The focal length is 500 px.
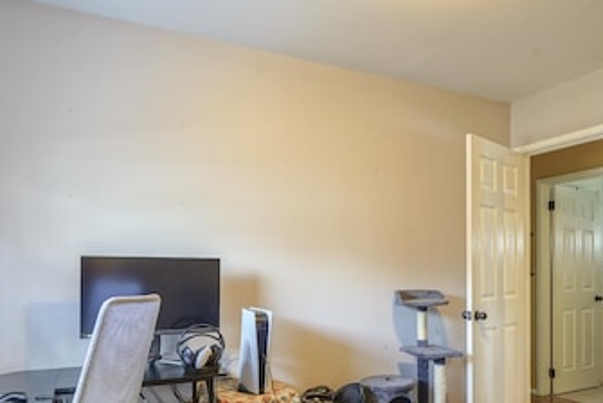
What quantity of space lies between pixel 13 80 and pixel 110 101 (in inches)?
16.5

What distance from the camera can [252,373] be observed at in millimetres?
2404

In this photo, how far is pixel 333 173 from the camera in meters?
3.25

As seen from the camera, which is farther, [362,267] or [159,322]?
[362,267]

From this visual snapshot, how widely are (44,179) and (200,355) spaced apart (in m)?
1.16

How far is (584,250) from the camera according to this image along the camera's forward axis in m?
4.89

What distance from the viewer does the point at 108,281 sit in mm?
2460

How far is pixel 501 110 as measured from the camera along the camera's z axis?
12.9ft

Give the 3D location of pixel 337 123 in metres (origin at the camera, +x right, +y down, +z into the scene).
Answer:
(0.25, -0.49, 3.32)

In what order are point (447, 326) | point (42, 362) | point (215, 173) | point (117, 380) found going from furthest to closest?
1. point (447, 326)
2. point (215, 173)
3. point (42, 362)
4. point (117, 380)

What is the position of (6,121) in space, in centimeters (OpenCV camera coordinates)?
(-138, -35, 260)

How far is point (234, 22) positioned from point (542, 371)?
4047 millimetres

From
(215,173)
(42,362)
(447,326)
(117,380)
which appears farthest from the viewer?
(447,326)

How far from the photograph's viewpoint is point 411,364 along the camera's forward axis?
3334 mm

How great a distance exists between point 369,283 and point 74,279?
5.63 ft

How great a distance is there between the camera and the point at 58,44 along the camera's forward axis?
274 cm

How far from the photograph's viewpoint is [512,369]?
132 inches

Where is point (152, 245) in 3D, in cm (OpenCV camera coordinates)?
(-78, 25, 274)

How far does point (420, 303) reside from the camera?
3093mm

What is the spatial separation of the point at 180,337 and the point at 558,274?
3.75m

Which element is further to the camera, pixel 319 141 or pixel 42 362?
pixel 319 141

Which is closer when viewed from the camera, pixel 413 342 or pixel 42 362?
pixel 42 362

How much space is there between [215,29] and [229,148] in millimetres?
624
